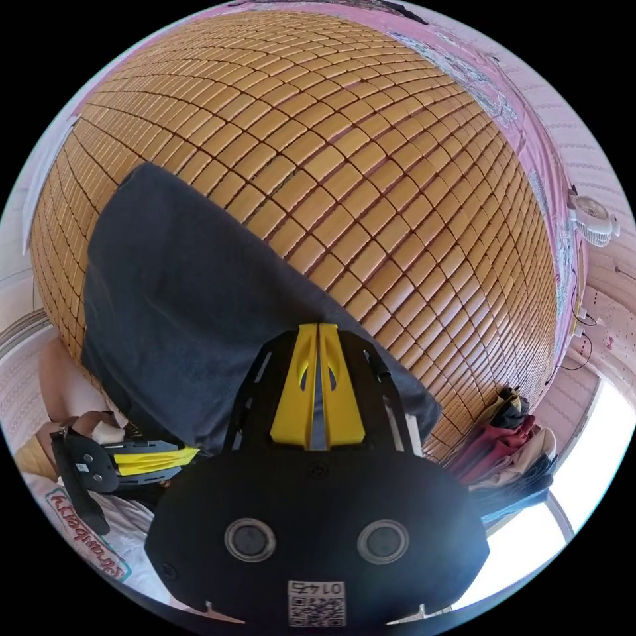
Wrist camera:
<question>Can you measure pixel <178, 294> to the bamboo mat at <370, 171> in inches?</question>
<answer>Approximately 7.6 inches.</answer>
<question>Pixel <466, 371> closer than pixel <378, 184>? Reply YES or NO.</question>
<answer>NO.</answer>
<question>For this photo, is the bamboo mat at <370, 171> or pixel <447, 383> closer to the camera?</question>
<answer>The bamboo mat at <370, 171> is closest.</answer>
